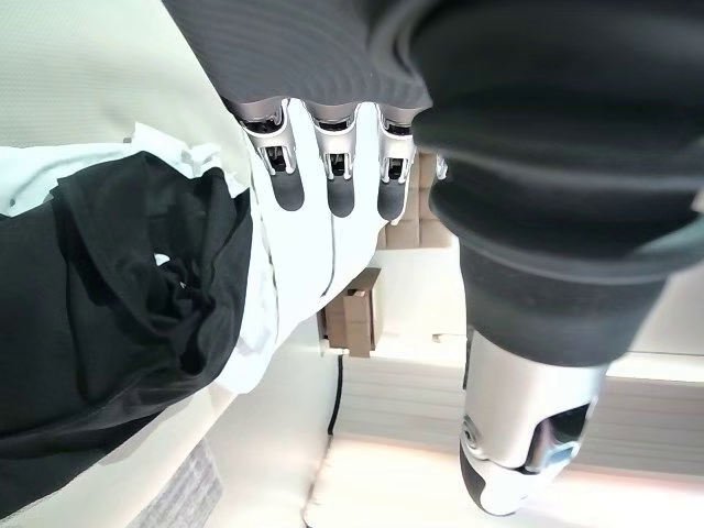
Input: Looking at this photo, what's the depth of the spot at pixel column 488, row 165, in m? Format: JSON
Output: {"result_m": 0.060}
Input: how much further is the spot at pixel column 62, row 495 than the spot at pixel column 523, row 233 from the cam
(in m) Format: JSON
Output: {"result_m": 0.204}
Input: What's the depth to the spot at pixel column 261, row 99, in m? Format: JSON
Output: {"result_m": 0.097}
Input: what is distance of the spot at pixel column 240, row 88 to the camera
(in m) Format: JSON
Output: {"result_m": 0.091}
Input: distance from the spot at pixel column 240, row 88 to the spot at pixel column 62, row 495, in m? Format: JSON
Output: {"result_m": 0.343}
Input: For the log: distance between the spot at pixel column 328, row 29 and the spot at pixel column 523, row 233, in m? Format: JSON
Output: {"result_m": 0.053}
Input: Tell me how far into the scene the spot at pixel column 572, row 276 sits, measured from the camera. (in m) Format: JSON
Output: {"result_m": 0.060}
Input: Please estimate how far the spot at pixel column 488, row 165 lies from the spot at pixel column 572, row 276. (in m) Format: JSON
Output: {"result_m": 0.024}
